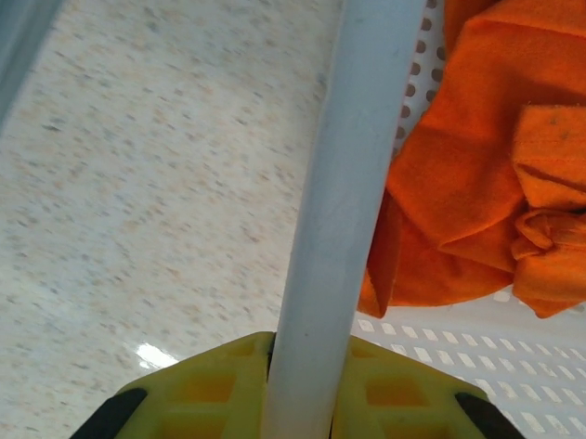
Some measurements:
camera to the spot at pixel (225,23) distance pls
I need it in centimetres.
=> Roughly 17.1 cm from the viewpoint.
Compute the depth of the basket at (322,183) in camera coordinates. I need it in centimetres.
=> It's about 5.7 cm away.
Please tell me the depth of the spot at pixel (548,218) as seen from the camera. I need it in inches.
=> I'd estimate 5.0 in.
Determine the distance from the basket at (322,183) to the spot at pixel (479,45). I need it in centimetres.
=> Looks like 11.3 cm.
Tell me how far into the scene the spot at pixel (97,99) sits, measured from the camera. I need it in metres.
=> Roughly 0.173 m from the viewpoint.
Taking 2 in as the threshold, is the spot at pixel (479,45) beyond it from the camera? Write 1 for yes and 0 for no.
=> 1
